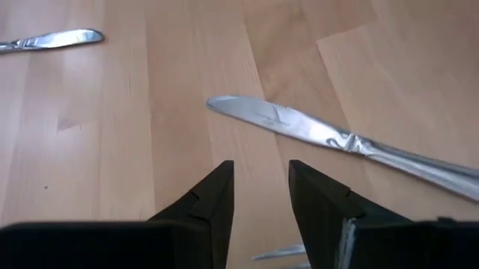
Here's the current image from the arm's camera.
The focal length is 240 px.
### If the shiny handle seen at (456,178) slides left in the image, does the sideways gap between it and the silver table knife seen at (78,36) get smaller?
Yes.

### If the robot visits the shiny handle seen at (456,178) first and then the silver table knife seen at (78,36), which way does it travel between them, right or left?
Left.

### If the silver table knife seen at (78,36) were picked up and set down right beside the shiny handle seen at (456,178), would it have moved mostly away from the camera or toward the camera?
Toward the camera.

